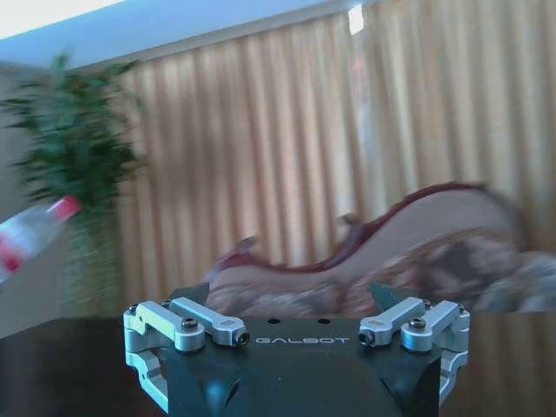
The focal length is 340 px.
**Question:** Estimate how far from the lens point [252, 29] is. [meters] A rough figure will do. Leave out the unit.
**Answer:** 2.4

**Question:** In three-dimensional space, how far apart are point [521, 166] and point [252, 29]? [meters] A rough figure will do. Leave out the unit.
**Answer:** 2.0

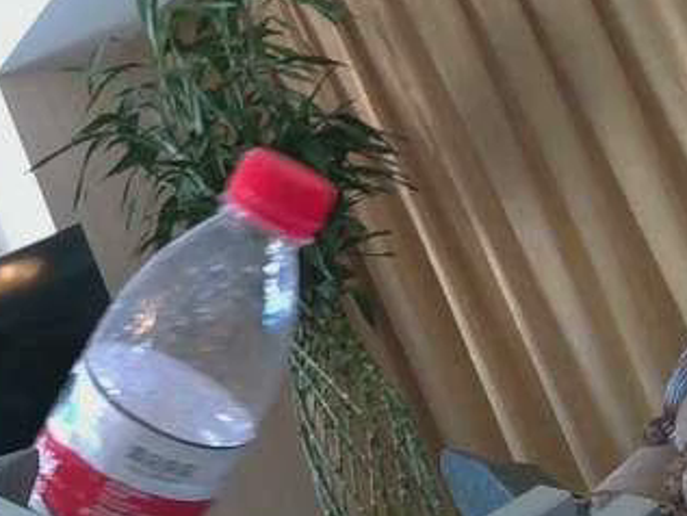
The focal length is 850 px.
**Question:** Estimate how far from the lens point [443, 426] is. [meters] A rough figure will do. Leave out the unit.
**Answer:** 2.9

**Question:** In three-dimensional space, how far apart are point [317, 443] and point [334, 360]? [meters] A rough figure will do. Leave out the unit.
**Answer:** 0.2

